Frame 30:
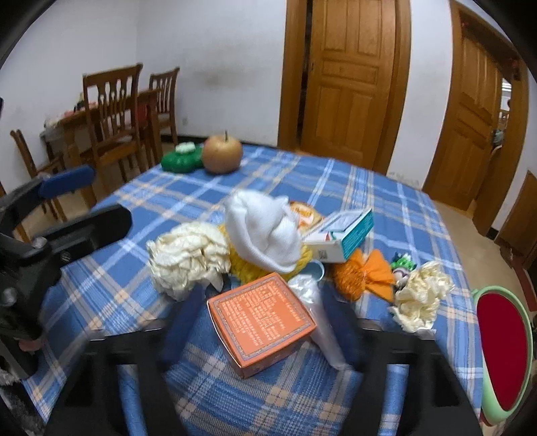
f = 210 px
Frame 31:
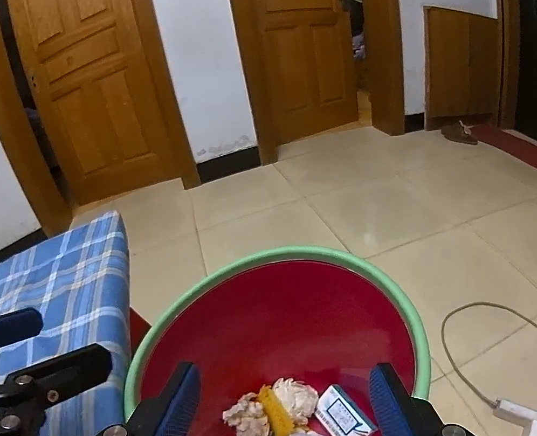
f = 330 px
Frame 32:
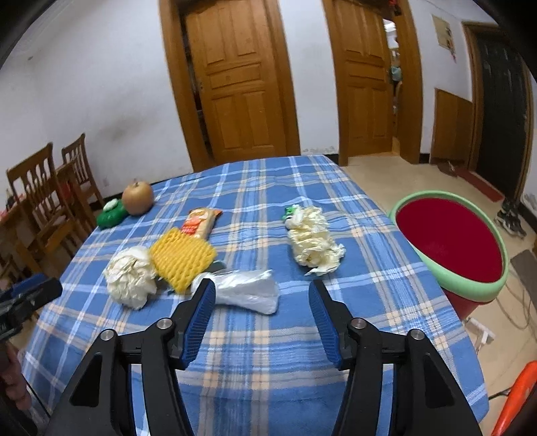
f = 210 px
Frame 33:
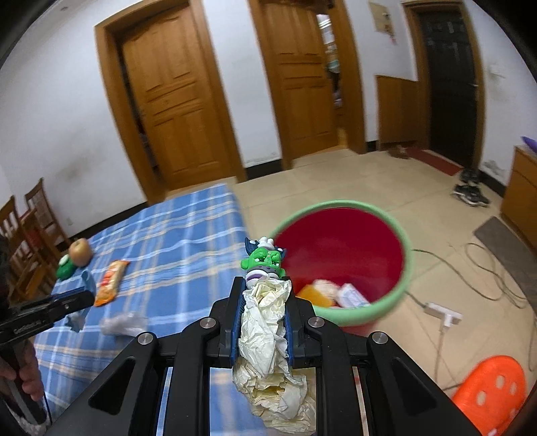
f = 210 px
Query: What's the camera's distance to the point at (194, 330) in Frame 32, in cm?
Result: 7.8
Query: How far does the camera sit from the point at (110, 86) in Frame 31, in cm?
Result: 164.3
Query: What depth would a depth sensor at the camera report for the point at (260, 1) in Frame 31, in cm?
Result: 163.7
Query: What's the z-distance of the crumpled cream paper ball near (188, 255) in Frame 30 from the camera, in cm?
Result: 13.2
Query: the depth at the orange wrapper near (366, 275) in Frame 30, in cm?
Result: 16.5
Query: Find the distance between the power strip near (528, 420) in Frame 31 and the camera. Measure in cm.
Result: 46.3
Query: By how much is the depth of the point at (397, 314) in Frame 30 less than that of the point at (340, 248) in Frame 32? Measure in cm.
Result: 7.9
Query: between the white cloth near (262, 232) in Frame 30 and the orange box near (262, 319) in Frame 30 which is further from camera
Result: white cloth
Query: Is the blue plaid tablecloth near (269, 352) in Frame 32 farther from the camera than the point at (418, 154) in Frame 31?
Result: no
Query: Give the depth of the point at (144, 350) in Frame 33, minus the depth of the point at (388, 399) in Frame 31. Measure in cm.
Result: -2.8
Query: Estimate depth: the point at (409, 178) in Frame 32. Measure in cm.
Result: 146.3
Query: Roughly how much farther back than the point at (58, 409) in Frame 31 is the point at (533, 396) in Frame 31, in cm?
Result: 33.7
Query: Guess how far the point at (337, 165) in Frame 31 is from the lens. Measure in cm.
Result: 173.7
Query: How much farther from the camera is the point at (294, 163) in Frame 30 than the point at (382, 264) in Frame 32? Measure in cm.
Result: 18.8
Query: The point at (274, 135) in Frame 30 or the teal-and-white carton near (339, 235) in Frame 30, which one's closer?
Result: teal-and-white carton near (339, 235) in Frame 30
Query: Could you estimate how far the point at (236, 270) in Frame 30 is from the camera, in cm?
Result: 15.1
